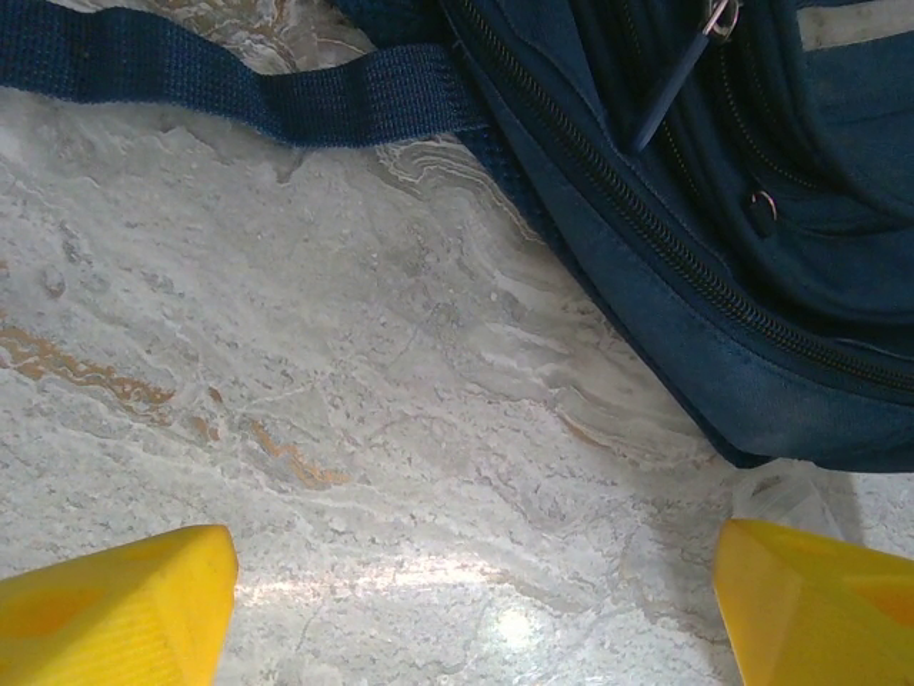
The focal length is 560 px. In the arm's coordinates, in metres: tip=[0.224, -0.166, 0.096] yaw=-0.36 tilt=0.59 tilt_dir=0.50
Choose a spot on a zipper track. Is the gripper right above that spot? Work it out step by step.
Zipper track: pixel (516, 79)
Where the gripper would land: (361, 457)
Error right in the image ≈ 0.029 m
Error up in the image ≈ 0.101 m
Image right, in the arm's axes = (cos(yaw), sin(yaw)) = (cos(-0.36), sin(-0.36)) = (0.936, -0.352)
Image up, in the arm's axes = (-sin(yaw), cos(yaw)) = (0.352, 0.936)
Move = error right × image right + error up × image up = 0.029 × (0.936, -0.352) + 0.101 × (0.352, 0.936) = (0.063, 0.084) m
Target = tip + move = (0.224, -0.166) + (0.063, 0.084) = (0.287, -0.082) m
Length of the move = √(0.063² + 0.084²) = 0.105 m
Lined up (within 0.02 m)? 0.105 ≥ 0.02, so no
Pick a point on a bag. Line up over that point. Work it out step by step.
Bag: pixel (709, 156)
Where the gripper would land: (361, 457)
Error right in the image ≈ 0.078 m
Error up in the image ≈ 0.084 m
Image right, in the arm's axes = (cos(yaw), sin(yaw)) = (cos(-0.36), sin(-0.36)) = (0.936, -0.352)
Image up, in the arm's axes = (-sin(yaw), cos(yaw)) = (0.352, 0.936)
Move = error right × image right + error up × image up = 0.078 × (0.936, -0.352) + 0.084 × (0.352, 0.936) = (0.103, 0.051) m
Target = tip + move = (0.224, -0.166) + (0.103, 0.051) = (0.327, -0.115) m
Length of the move = √(0.103² + 0.051²) = 0.115 m
Lined up already (within 0.02 m)? 0.115 ≥ 0.02, so no
